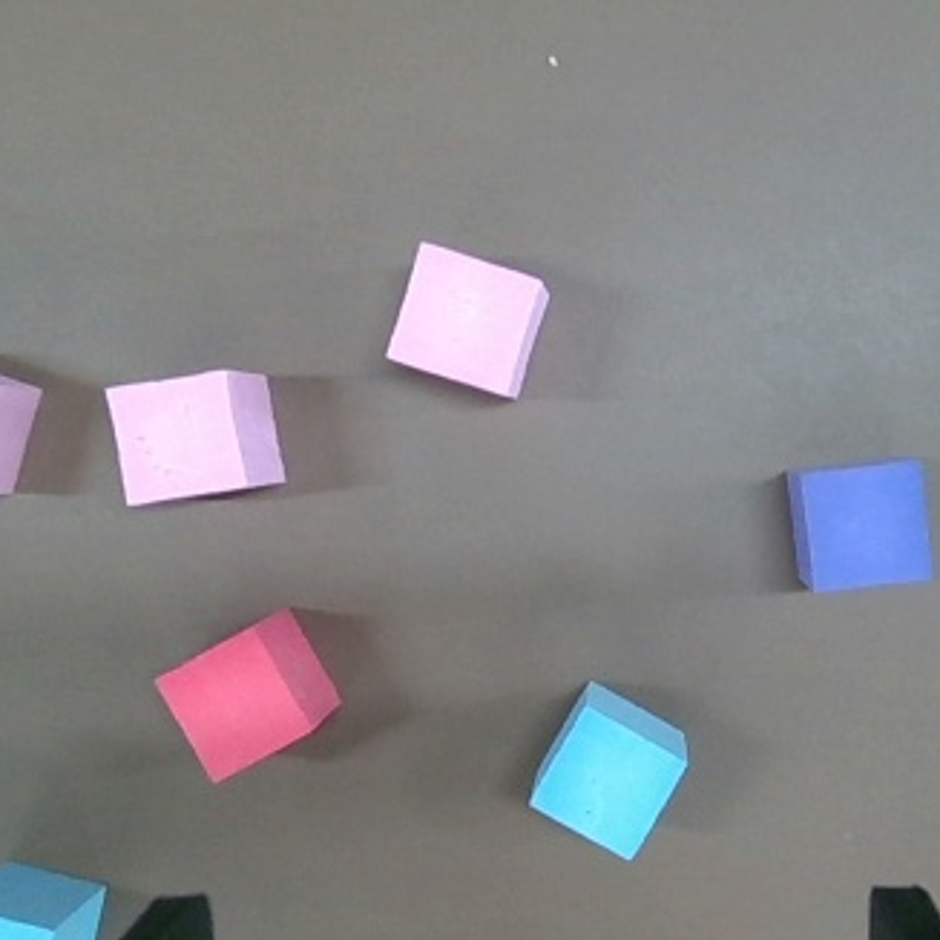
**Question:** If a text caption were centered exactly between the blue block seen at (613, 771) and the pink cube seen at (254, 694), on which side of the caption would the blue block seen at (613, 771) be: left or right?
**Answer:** Right.

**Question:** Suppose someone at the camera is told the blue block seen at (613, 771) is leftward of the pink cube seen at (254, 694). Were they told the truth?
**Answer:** No.

